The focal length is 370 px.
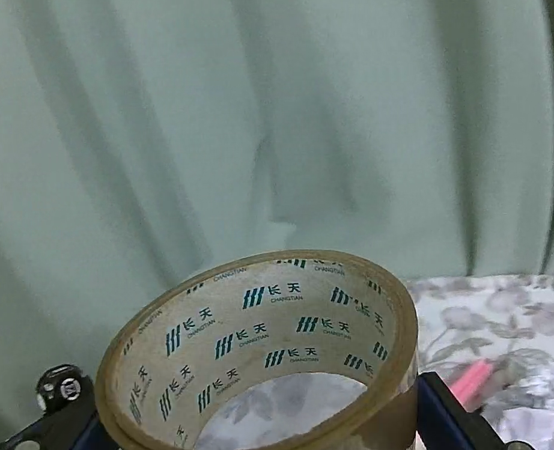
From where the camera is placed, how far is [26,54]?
1.026 ft

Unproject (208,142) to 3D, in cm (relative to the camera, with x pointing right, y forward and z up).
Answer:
(-8.7, 45.9, 10.7)

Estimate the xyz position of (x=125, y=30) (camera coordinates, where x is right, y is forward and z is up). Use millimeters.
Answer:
(-172, 362, 233)

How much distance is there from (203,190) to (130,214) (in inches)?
4.10

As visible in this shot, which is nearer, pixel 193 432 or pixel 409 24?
pixel 193 432

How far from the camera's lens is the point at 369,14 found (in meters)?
0.335

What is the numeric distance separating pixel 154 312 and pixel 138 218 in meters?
0.412

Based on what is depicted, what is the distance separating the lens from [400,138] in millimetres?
407

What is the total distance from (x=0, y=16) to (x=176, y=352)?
0.427 metres

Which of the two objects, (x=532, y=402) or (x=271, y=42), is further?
(x=271, y=42)

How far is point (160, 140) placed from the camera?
1.419 feet

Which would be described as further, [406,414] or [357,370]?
[357,370]

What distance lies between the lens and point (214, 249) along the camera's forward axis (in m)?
0.513

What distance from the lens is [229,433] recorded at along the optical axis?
399 millimetres

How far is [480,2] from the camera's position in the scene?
26.4 cm

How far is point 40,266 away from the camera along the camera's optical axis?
0.362 metres

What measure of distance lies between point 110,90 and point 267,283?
1.310 ft
